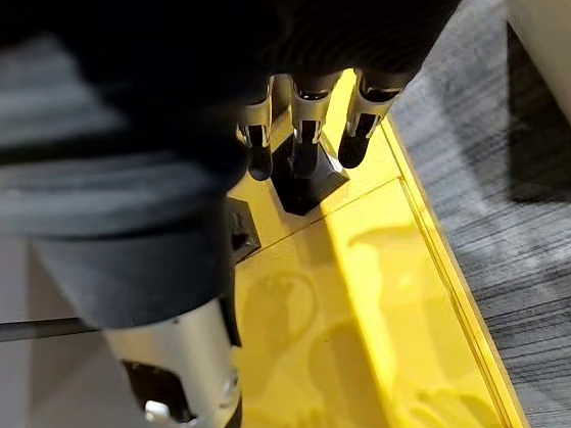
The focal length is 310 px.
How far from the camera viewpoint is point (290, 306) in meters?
0.523

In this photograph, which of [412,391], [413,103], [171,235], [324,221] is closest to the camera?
[171,235]

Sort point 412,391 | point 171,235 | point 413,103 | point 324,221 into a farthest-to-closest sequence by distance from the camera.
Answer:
point 413,103 > point 324,221 > point 412,391 > point 171,235

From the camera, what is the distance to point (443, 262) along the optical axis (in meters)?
0.390

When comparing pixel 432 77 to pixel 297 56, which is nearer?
pixel 297 56

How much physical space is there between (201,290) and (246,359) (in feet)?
1.865

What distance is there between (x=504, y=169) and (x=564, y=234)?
135 mm

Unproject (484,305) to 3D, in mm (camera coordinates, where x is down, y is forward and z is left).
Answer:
(156, 520, -339)

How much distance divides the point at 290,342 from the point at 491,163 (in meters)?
0.466

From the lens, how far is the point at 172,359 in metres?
0.075

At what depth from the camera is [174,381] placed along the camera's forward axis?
79 mm

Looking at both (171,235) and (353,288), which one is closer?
(171,235)

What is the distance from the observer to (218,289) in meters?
0.076

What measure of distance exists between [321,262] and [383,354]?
0.521 ft

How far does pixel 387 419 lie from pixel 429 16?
0.475 metres

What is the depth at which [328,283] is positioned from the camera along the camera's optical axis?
1.580 feet

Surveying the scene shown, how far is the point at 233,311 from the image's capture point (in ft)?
0.290

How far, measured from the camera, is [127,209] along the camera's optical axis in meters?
0.053

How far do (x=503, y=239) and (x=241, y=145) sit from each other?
59.2 centimetres

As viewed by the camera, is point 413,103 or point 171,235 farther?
point 413,103

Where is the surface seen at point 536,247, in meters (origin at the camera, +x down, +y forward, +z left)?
(0.054, 0.491, -0.402)

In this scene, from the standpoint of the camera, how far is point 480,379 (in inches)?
13.72

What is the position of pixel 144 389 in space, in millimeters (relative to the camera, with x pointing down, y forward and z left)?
(46, 80, 37)
